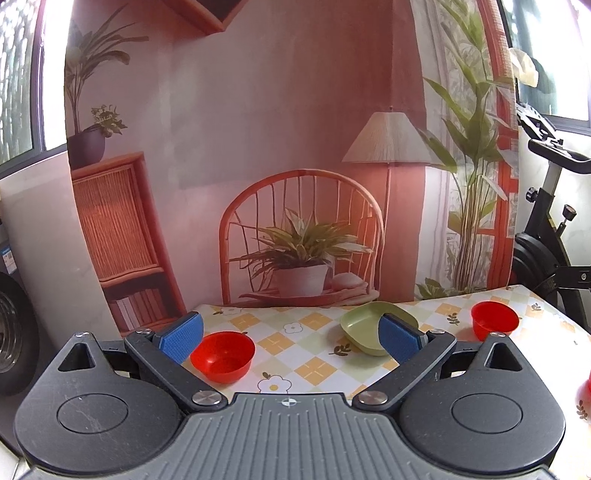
distance from camera to the glossy red bowl at column 222, row 356?
A: 0.827 meters
B: 0.493 meters
B
Give the depth of the surface at column 168, row 312 relative to the camera.
A: 0.706 meters
B: 0.424 meters
A
distance the counter at column 318, row 348 and the glossy red bowl at column 222, row 356
A: 0.302 meters
B: 0.115 meters
C: 0.071 meters
D: 0.186 meters
D
Estimate the distance between the camera and the surface at column 322, row 130.
A: 0.273 meters
B: 0.129 meters
C: 0.575 meters
C
What's the depth of the surface at column 478, row 68 in this frame?
A: 0.813 meters
B: 0.560 meters
B
Give me the depth of the counter at column 318, row 348.
A: 0.525 meters
B: 1.119 meters
C: 0.247 meters
A
What's the depth of the surface at column 119, row 330 in this frame?
A: 2.043 meters
B: 0.370 meters
C: 1.156 meters
D: 0.654 meters
D
depth from camera for the surface at column 152, row 197
A: 0.324 meters
B: 0.185 meters
C: 0.569 meters
C
